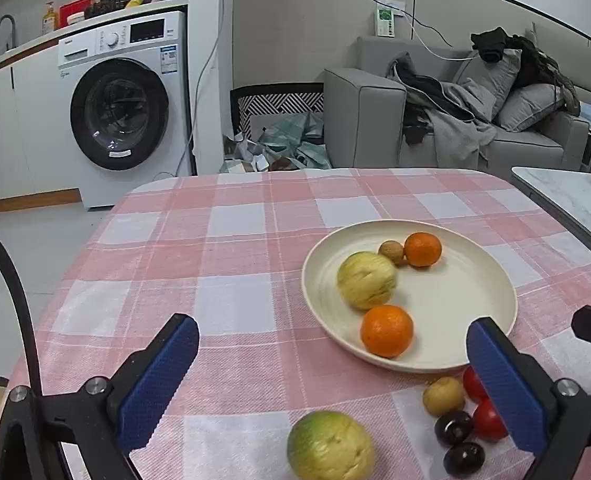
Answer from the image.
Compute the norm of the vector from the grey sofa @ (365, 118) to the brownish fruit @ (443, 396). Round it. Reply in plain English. Just about 3 ft.
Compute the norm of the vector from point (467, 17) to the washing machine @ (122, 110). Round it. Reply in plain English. Just about 7 ft.
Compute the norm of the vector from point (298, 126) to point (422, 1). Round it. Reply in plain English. Just about 4 ft.
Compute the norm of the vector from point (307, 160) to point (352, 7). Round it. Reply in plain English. Just about 3 ft.
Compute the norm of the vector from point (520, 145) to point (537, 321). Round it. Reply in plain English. Just about 4 ft.
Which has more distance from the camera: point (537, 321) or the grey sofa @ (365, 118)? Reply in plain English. The grey sofa @ (365, 118) sits farther back.
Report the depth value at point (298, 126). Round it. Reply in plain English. About 6 ft.
